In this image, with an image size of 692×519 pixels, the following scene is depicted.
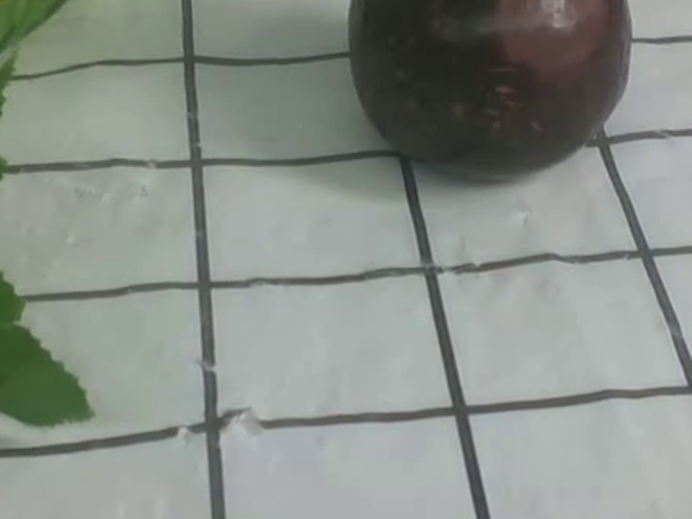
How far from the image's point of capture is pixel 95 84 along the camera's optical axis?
0.344 m

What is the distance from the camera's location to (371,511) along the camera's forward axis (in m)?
0.250

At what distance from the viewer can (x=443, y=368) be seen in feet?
0.903

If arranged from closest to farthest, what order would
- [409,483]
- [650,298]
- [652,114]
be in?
[409,483] → [650,298] → [652,114]

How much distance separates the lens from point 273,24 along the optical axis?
14.25 inches

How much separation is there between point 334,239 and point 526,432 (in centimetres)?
6.5

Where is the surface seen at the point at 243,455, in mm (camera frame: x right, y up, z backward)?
(-19, -36, -260)

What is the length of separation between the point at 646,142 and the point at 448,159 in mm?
53

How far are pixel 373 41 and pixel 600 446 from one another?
0.320ft

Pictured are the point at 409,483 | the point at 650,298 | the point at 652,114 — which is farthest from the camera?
the point at 652,114

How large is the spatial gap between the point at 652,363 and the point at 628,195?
0.166 ft

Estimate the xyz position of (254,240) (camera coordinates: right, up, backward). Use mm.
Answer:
(-19, 4, -303)

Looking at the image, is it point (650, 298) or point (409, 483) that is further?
point (650, 298)

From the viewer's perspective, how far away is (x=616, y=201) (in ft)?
1.017

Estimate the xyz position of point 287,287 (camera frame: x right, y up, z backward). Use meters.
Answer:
(-0.012, -0.006, -0.292)

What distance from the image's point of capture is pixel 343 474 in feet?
0.843

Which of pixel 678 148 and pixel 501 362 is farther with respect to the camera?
pixel 678 148

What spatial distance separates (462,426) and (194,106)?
0.115 metres

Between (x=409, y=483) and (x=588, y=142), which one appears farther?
(x=588, y=142)

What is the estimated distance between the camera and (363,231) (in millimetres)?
304

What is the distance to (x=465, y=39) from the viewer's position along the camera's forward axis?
0.283 meters

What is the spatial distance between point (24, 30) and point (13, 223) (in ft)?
0.191

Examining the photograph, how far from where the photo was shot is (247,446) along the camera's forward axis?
0.858 feet
